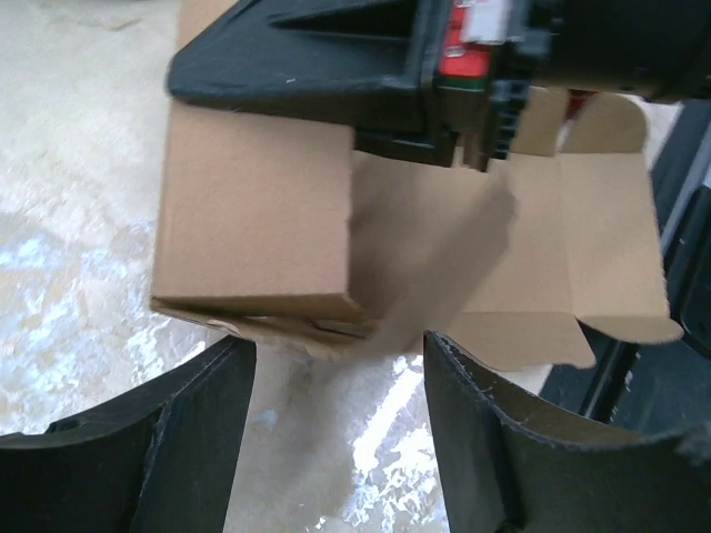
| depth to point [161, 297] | 116 millimeters |
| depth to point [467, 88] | 88 millimeters |
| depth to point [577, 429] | 71 millimeters |
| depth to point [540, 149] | 266 millimeters |
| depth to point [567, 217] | 265 millimeters |
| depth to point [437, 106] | 98 millimeters |
